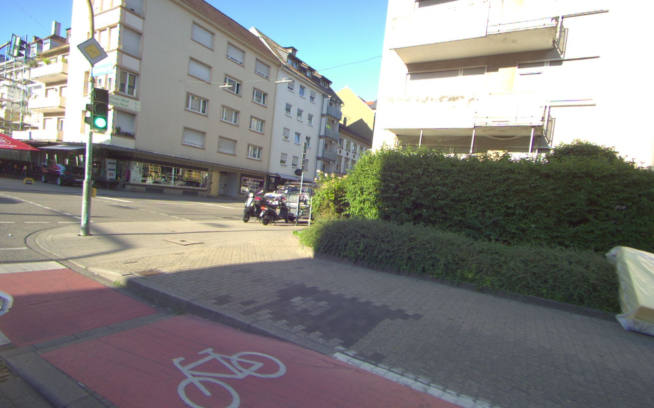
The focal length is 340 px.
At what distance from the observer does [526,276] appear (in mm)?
5540

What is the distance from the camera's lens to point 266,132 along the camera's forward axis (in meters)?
36.1

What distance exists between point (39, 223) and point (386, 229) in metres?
8.53

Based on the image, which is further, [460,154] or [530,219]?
[460,154]

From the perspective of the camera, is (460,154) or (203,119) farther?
(203,119)

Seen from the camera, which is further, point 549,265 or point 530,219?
point 530,219

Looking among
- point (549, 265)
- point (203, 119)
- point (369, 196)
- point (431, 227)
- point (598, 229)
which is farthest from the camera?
point (203, 119)

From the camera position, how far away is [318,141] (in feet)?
147

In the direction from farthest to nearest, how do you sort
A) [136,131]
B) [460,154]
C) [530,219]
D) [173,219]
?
[136,131] > [173,219] > [460,154] > [530,219]

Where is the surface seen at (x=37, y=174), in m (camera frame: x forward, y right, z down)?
(26.54, -22.94, -2.93)

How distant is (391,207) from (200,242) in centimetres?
489

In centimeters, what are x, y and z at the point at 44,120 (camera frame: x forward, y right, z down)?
(3272, -2769, -871)

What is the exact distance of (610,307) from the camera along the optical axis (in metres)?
4.91

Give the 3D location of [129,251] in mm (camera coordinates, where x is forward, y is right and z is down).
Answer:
(6543, -3866, 723)

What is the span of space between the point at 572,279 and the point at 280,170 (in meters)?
35.5

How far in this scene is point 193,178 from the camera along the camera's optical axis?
2994 centimetres

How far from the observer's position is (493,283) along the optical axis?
5629 mm

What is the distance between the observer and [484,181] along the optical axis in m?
7.91

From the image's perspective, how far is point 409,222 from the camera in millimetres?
8724

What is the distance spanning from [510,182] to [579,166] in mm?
1346

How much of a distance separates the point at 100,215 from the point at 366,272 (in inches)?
371

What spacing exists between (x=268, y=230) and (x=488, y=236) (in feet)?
22.2

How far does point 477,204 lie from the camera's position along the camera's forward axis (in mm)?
8056
